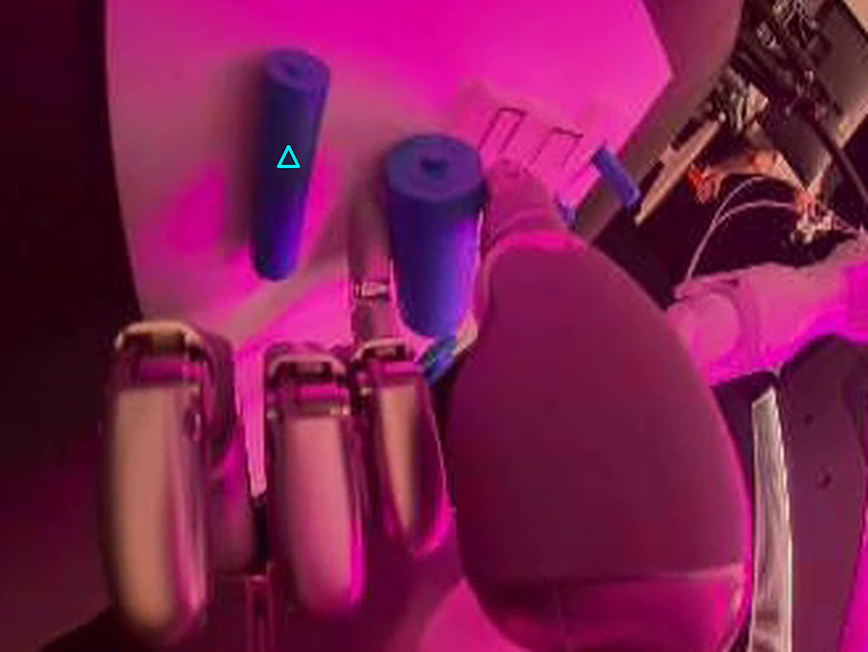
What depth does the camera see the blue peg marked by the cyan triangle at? 74 mm
